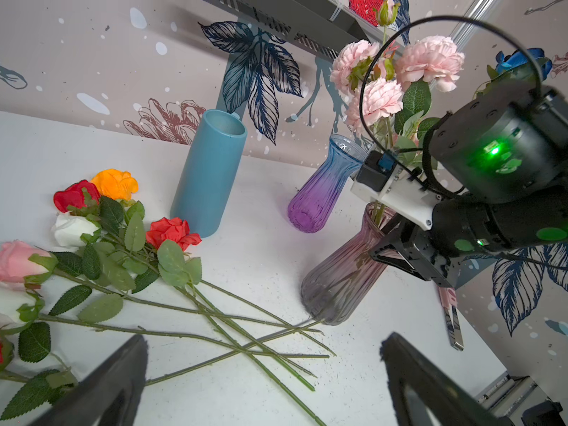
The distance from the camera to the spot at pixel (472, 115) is 19.9 cm.
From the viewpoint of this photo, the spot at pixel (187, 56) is 53.9 cm away.
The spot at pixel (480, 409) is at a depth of 6.6 cm.
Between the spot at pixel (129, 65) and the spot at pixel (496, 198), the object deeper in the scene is the spot at pixel (129, 65).
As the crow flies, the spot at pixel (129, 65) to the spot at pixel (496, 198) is 66.3 cm.
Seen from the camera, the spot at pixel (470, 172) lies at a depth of 19.3 cm.
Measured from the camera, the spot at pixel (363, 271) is 39.5 cm away.
